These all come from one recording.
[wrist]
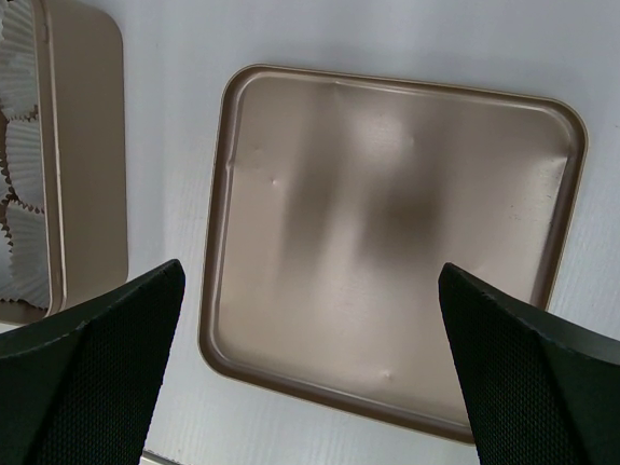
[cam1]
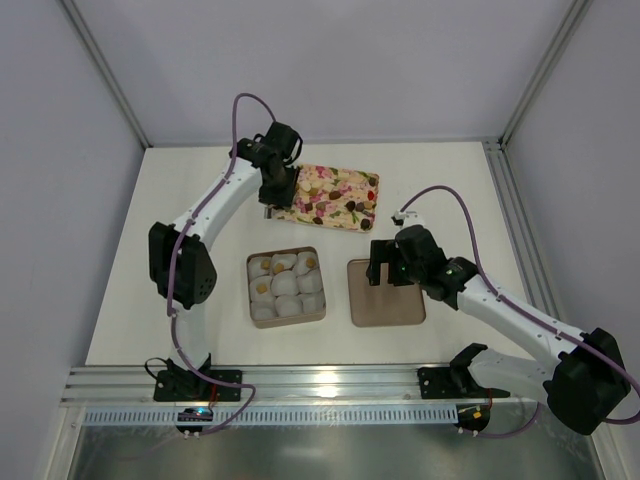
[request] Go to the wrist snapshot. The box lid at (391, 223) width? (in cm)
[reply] 19.1
